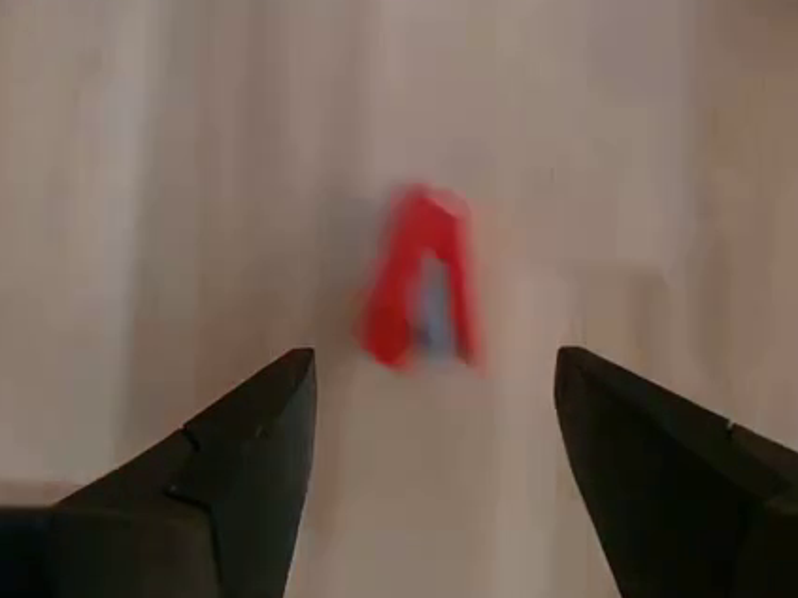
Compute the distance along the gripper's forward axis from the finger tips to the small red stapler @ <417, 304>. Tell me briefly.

3cm forward.

